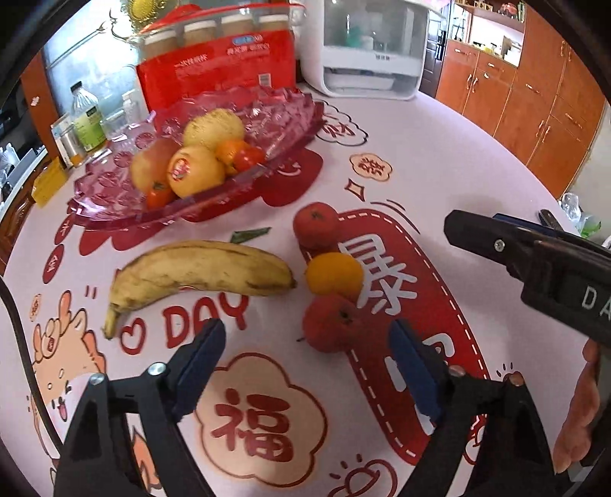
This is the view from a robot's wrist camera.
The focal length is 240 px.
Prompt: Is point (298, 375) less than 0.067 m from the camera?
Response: No

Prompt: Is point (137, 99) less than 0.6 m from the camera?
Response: Yes

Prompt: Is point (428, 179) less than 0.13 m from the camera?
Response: No

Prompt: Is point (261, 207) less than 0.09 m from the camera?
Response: No

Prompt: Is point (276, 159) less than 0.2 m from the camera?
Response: Yes

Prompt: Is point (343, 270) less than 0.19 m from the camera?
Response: Yes

